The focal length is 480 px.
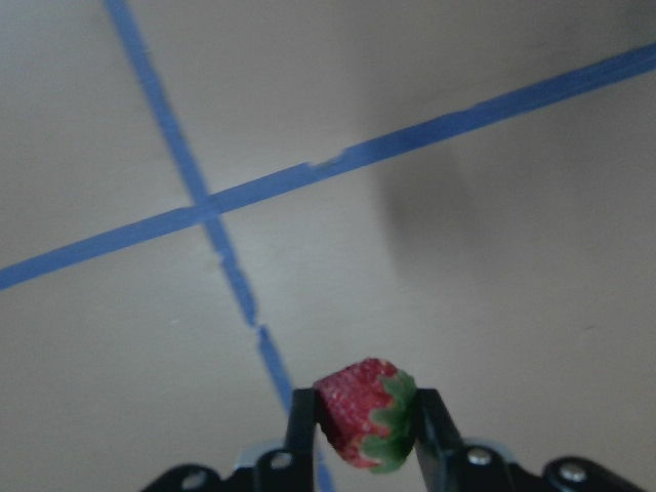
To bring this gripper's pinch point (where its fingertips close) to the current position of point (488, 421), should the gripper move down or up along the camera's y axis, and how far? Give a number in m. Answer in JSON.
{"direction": "down", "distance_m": 0.029}

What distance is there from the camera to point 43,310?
0.821 feet

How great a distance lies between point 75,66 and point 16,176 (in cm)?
6.3

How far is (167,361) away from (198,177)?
10.0cm

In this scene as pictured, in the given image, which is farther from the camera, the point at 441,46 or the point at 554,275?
the point at 554,275

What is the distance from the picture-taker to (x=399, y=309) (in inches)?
8.83

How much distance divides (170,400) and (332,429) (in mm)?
150

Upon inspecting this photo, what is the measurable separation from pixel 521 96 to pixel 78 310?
23.5 centimetres

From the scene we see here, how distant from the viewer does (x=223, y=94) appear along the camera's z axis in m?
0.206

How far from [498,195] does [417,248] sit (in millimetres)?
41

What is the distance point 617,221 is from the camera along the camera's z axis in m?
0.201

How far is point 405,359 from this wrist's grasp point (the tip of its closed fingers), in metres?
0.075

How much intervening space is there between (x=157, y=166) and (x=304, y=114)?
0.073 m

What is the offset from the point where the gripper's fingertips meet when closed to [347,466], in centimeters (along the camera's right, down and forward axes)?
(-0.2, 6.0, 9.4)

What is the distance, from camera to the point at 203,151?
21.4 cm

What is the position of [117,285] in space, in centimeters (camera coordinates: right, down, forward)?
(-10.7, 1.9, 24.0)

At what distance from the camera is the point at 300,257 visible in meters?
0.223

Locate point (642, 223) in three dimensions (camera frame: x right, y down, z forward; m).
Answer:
(0.132, -0.010, 0.200)

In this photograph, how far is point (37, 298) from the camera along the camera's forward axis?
249 mm

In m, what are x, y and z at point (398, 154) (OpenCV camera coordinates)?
(0.030, -0.040, 0.204)

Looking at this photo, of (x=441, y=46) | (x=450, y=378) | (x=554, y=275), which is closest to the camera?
(x=441, y=46)

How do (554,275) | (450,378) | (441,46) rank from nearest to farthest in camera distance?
1. (441,46)
2. (554,275)
3. (450,378)

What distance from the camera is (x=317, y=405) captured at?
149 mm

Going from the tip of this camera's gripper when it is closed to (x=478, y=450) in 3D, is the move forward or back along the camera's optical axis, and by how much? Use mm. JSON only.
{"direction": "back", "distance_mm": 47}

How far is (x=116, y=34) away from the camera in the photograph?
0.204 meters

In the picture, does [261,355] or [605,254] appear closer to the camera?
[605,254]

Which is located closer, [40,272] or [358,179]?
[358,179]
